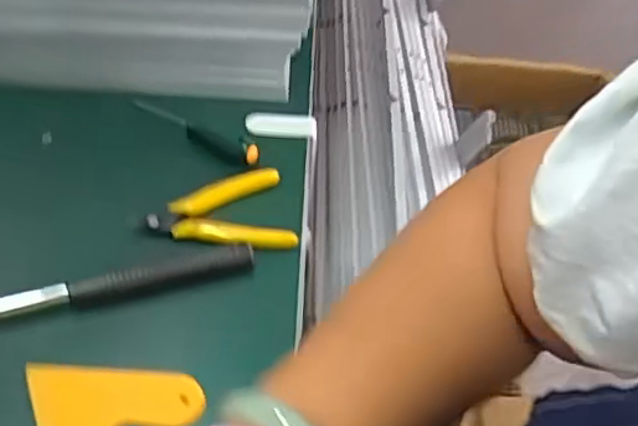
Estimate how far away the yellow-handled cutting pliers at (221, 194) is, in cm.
53.9
